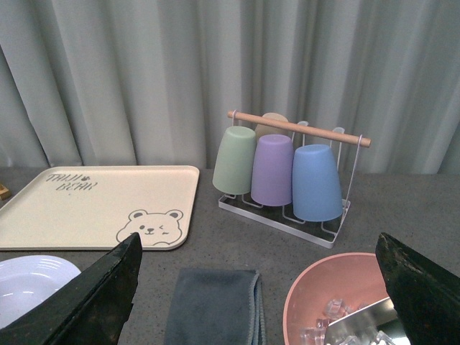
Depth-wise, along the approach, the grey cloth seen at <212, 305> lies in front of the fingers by 163 millimeters.
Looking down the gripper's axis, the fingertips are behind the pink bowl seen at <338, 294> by 147 millimeters.
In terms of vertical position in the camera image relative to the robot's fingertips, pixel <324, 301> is further down.
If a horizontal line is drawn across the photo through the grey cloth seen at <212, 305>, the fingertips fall above it.
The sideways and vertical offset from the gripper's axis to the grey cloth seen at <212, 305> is 32 millimeters left and 265 millimeters down.
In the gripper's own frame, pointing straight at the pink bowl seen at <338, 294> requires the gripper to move down.
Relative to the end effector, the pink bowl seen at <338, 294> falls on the right.
